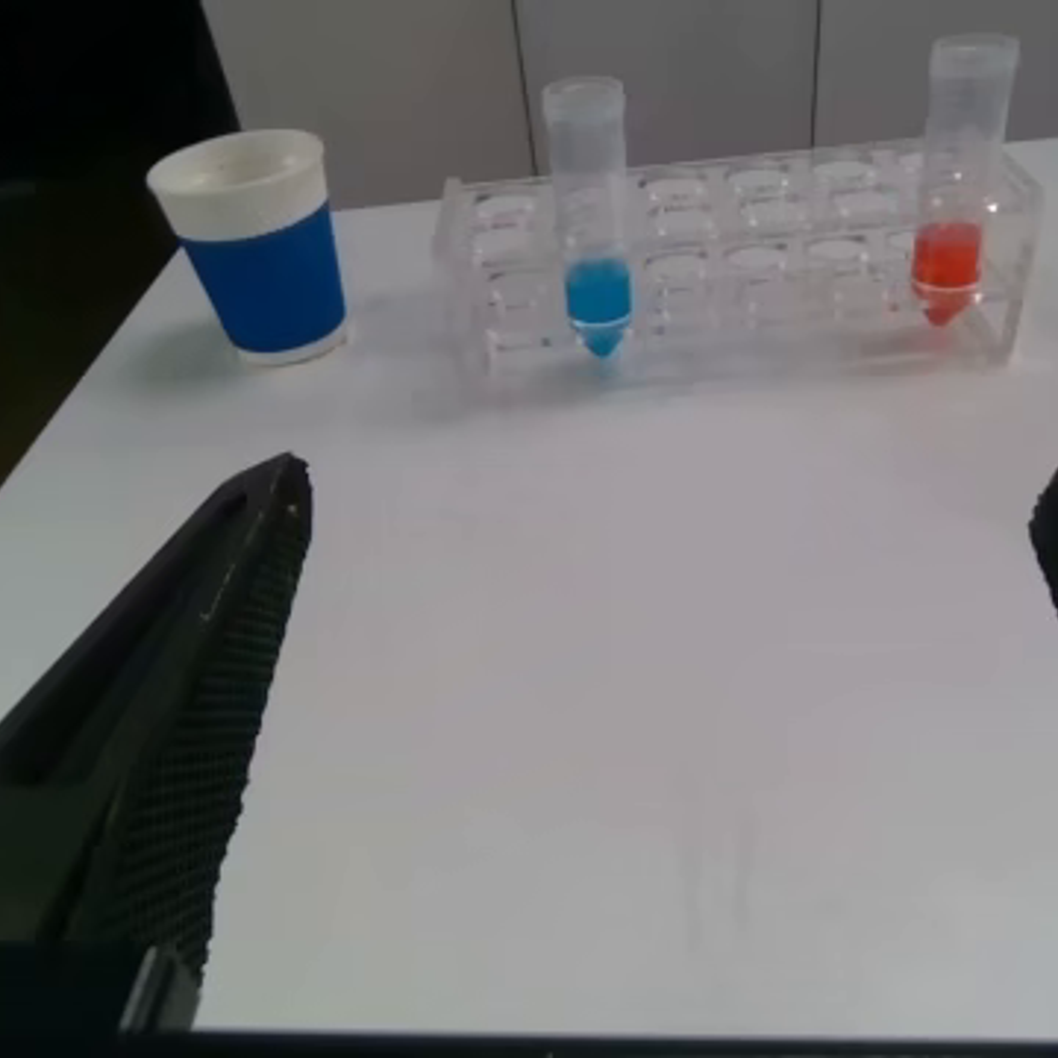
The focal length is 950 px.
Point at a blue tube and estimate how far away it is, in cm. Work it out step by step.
Position in the image: (598, 251)
Opposite edges: (583, 77), (597, 356)
Size in pixels = √((597 − 583)² + (356 − 77)²) = 279 px
Physical size ≈ 10.8 cm
Depth = focal length × physical size / size in pixels = 950 × 10.8 / 279 = 36.8 cm
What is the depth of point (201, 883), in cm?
8.2
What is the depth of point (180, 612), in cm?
8.9
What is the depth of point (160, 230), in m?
2.616
